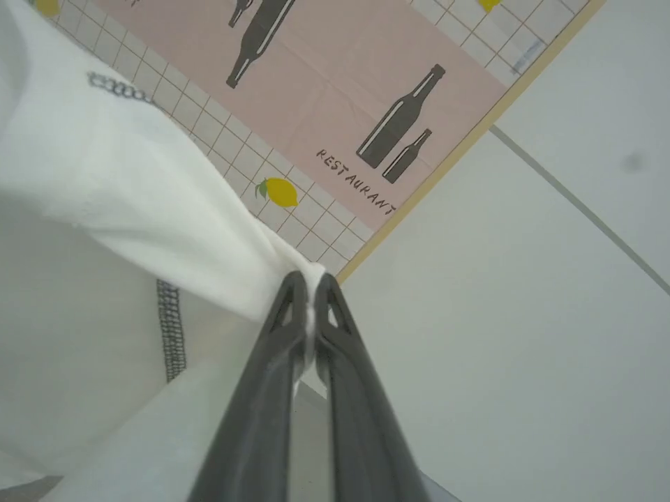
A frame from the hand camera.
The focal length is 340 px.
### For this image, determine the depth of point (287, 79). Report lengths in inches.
22.9in

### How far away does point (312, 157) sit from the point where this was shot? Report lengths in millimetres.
621mm

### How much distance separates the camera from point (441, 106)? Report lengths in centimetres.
57.3cm

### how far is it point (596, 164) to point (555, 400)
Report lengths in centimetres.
59.3cm

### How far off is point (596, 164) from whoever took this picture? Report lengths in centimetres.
69.2cm

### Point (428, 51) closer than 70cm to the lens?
Yes

